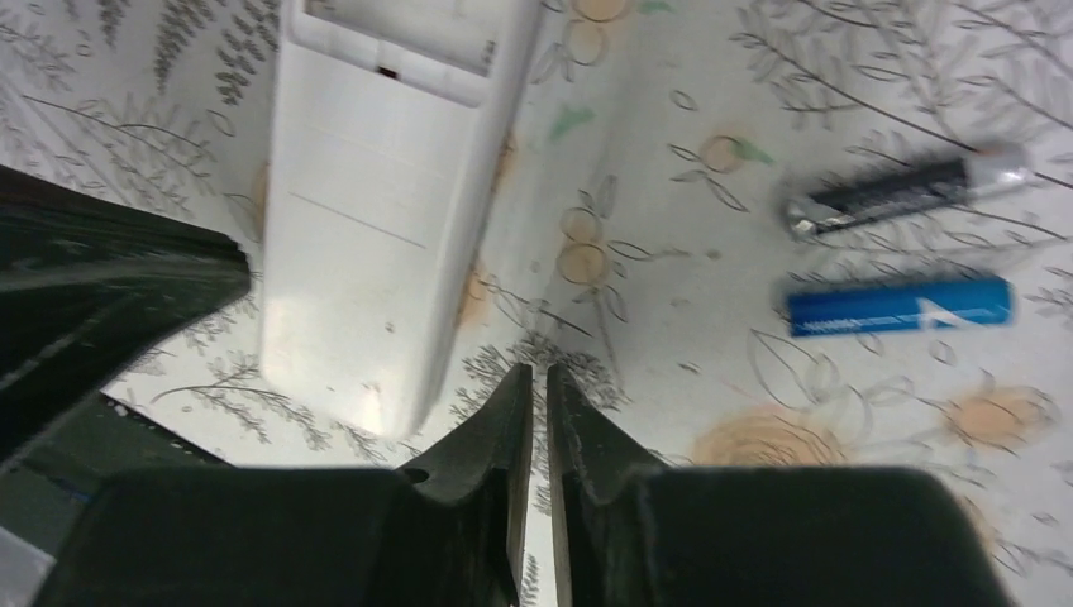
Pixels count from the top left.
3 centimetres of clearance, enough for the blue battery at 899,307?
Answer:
yes
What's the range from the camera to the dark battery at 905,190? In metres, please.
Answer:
roughly 0.107 metres
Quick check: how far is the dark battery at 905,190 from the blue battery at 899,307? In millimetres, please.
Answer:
roughly 25 millimetres
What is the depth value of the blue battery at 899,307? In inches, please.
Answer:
roughly 4.6 inches
